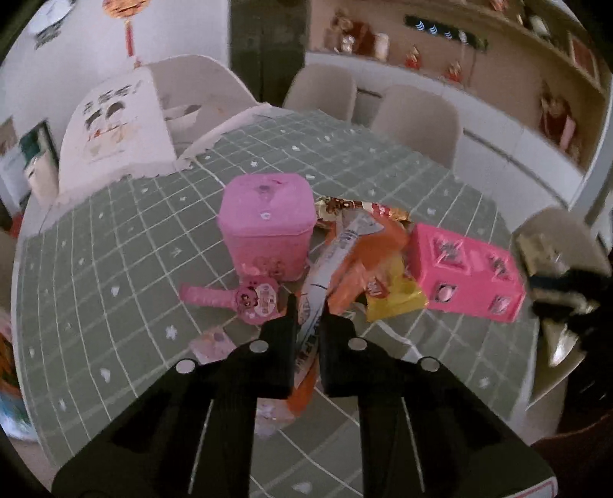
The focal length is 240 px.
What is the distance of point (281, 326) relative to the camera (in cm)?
9.2

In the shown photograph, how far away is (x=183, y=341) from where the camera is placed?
0.194 metres

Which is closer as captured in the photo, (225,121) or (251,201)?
(251,201)

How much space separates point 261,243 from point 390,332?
15.4cm

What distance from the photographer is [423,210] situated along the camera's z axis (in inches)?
13.83

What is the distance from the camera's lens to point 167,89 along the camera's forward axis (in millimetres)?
472

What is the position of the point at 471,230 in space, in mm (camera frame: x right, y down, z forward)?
(289, -26, 332)

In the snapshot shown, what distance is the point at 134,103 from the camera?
33.3cm

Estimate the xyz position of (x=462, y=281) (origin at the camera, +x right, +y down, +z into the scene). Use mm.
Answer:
(179, 42, 222)

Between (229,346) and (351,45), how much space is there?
5.116 ft

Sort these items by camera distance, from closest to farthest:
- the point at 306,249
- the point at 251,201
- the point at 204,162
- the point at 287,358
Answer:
1. the point at 287,358
2. the point at 251,201
3. the point at 306,249
4. the point at 204,162

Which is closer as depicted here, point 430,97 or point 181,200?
point 181,200

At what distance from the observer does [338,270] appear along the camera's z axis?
119mm

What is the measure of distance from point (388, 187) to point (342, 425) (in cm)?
36.2

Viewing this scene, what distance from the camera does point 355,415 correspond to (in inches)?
6.36

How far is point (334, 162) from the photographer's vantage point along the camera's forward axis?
0.427 meters

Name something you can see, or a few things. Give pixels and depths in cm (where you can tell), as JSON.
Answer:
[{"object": "pink toy stove", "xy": [467, 272], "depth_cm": 22.3}, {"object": "yellow wrapper", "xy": [395, 303], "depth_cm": 22.2}, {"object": "checked tablecloth", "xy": [115, 249], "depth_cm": 25.7}, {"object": "orange snack wrapper", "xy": [345, 264]}, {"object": "pink tin", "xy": [266, 226], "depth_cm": 17.6}]

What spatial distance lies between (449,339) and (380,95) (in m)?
1.200
